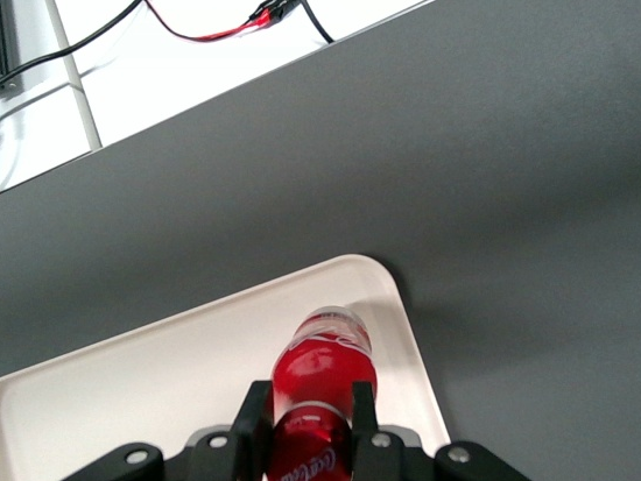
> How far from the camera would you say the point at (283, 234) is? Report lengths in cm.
35.9
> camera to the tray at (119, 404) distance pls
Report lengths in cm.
37.3
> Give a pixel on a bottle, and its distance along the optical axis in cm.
(317, 415), 13.1cm
